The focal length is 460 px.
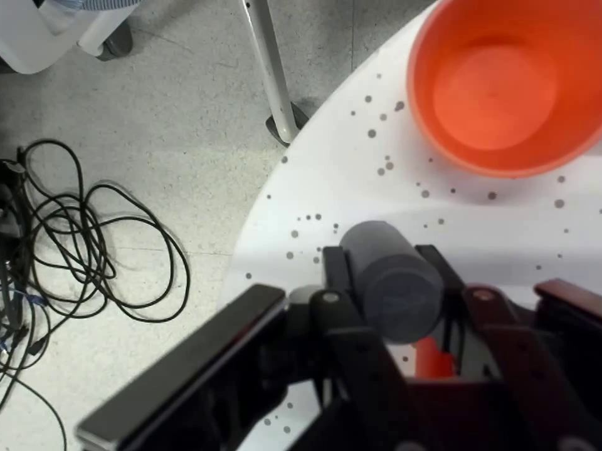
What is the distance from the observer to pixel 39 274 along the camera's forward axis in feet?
3.13

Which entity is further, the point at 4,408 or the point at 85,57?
the point at 4,408

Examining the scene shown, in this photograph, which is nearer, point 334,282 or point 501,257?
point 334,282

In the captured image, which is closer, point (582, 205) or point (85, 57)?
point (582, 205)

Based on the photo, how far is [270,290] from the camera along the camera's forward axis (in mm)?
126

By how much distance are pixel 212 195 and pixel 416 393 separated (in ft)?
2.44

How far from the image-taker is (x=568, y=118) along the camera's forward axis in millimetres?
147

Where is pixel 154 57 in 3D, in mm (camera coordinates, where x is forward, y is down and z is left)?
(811, -295, 257)

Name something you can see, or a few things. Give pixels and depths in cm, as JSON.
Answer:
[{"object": "orange cup", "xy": [502, 88], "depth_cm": 16.4}, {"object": "gray block", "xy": [402, 295], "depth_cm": 13.2}]

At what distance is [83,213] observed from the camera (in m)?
0.90

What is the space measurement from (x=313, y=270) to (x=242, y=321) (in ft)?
0.28

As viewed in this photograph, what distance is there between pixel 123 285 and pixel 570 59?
0.88 metres

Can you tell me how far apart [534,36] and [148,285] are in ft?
2.73

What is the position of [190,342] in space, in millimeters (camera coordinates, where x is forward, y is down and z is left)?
(105, 27, 25)

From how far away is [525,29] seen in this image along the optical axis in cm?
15.1

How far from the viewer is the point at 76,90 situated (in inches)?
34.09

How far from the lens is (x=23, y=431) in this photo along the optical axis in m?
1.03

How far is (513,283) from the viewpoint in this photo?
0.18 metres
